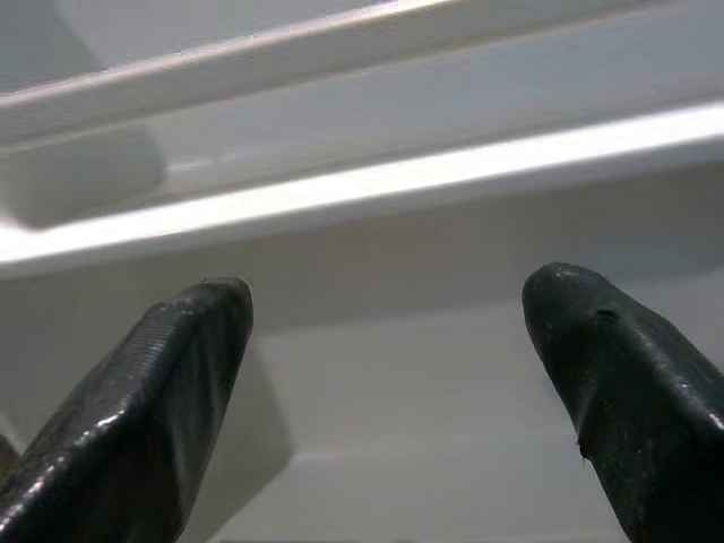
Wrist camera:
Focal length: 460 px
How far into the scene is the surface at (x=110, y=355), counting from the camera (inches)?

2.6

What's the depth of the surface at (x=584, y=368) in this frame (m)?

0.077

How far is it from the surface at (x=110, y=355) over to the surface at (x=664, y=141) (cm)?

13.5

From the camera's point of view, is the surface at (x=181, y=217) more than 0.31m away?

no

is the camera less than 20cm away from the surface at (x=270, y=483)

no

